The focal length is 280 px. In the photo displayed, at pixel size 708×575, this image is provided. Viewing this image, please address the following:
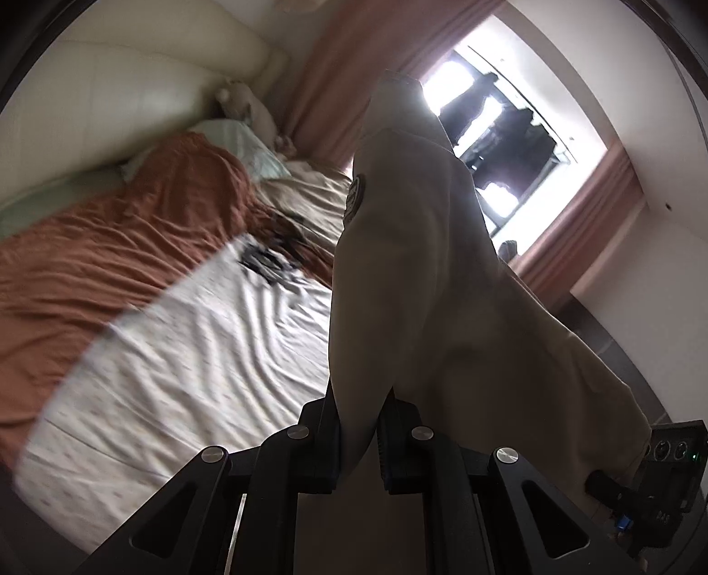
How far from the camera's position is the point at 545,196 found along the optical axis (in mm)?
2203

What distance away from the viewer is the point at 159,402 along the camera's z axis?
31.3 centimetres

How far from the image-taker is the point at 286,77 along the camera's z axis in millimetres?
1241

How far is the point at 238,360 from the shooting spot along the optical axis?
19.12 inches

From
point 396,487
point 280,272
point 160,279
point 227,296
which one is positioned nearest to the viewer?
point 396,487

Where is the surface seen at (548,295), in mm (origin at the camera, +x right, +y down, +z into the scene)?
(1444, 34, 1714)

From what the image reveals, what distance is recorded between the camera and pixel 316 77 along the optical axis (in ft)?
4.018

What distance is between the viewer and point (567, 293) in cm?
173.1

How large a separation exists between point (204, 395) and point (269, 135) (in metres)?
1.262

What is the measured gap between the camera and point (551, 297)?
68.03 inches

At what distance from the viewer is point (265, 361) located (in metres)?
0.529

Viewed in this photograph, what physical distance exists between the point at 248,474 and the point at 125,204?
2.564 feet

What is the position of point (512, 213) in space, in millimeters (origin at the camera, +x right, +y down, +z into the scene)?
(1610, -783, 2466)

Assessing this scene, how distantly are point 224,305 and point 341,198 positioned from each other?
0.973 meters

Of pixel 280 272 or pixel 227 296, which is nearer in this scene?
pixel 227 296

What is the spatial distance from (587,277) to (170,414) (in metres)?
2.604

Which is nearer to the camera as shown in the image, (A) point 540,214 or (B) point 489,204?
(A) point 540,214

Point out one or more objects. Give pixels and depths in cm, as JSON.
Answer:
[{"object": "beige garment", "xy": [415, 272], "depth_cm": 8.8}]
